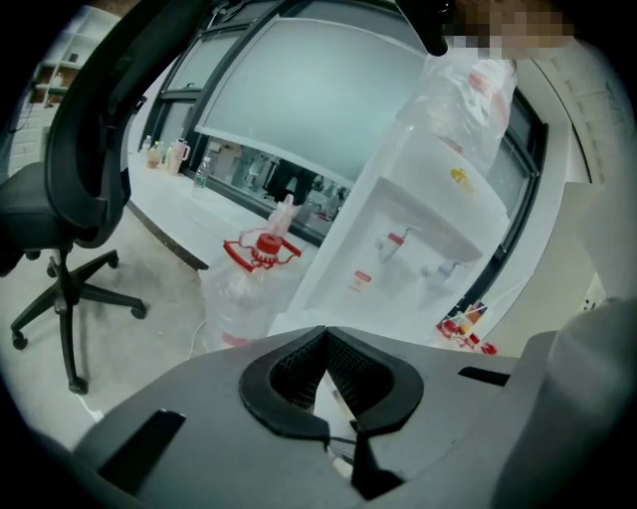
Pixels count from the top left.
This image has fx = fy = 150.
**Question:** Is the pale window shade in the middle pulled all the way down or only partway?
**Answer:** Only partway down

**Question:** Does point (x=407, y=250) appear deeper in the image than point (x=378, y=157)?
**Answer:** yes

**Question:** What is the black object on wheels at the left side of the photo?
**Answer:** An office chair

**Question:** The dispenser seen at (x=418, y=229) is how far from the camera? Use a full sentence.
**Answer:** Relative to the camera, the dispenser seen at (x=418, y=229) sits at a depth of 23.9 centimeters.

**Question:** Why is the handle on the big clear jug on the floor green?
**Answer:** The handle on the big clear jug is red, not green.

